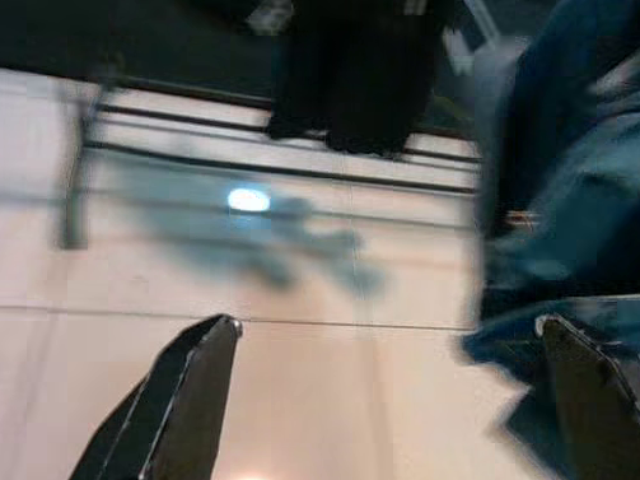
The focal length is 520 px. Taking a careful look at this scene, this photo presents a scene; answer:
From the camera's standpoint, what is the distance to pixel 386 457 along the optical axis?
0.840 m

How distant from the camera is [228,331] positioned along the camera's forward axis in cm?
11.6

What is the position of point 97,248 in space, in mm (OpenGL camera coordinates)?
(-406, -17, -971)

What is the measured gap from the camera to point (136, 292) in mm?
931

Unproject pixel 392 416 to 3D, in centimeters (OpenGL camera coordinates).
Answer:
(12.7, -31.0, -88.6)

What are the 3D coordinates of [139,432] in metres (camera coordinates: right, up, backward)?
(-0.025, -0.027, -0.073)

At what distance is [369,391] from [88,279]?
53.3cm

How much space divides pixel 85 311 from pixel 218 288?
0.222 meters

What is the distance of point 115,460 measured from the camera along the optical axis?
0.069m

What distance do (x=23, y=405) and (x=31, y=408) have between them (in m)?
0.011

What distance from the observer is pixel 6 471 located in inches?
28.83

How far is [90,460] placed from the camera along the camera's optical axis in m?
0.071

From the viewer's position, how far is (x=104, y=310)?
2.959ft

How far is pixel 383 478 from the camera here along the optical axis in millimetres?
818

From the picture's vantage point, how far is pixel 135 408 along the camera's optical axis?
0.078 meters

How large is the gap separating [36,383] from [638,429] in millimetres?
904

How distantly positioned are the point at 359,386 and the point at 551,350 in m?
0.838
